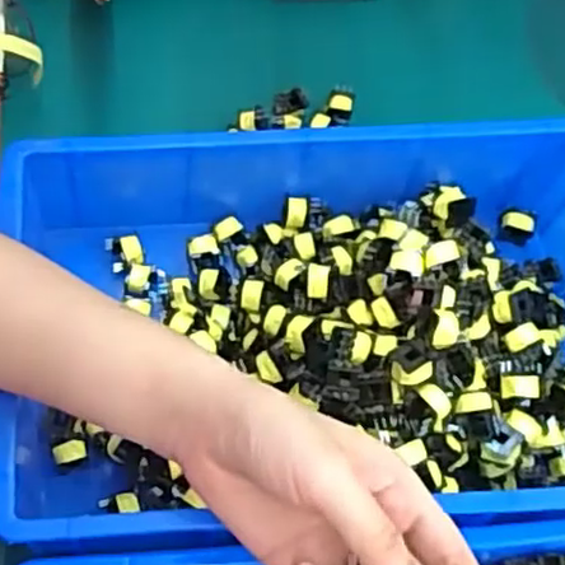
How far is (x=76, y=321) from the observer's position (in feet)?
1.20

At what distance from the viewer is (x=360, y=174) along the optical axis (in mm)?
539

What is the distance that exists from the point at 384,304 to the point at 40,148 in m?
0.21

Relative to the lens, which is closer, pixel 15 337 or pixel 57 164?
pixel 15 337

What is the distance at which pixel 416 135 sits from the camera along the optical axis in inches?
20.00

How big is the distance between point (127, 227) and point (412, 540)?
297mm

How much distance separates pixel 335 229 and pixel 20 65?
9.21 inches

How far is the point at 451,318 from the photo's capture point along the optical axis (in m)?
0.43

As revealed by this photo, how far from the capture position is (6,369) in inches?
14.65

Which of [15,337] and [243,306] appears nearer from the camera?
[15,337]

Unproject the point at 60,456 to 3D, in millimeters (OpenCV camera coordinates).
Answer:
(-126, 99, 459)

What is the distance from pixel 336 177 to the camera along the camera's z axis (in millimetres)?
538

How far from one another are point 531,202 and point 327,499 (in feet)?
1.08

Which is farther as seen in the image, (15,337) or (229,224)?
(229,224)

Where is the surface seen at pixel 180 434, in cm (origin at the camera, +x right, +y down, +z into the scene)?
(-4.3, 6.4, 34.6)

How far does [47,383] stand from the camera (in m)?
0.37

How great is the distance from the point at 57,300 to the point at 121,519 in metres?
0.11

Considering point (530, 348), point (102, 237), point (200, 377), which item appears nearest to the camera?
point (200, 377)

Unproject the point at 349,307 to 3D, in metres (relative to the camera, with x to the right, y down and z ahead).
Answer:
(0.037, 0.014, 0.475)

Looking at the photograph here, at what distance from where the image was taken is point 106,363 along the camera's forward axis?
355 mm

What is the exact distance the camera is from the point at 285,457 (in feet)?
1.02

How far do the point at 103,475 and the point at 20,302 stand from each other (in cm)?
14.7

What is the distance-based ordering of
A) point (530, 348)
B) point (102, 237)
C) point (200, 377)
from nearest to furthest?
point (200, 377)
point (530, 348)
point (102, 237)
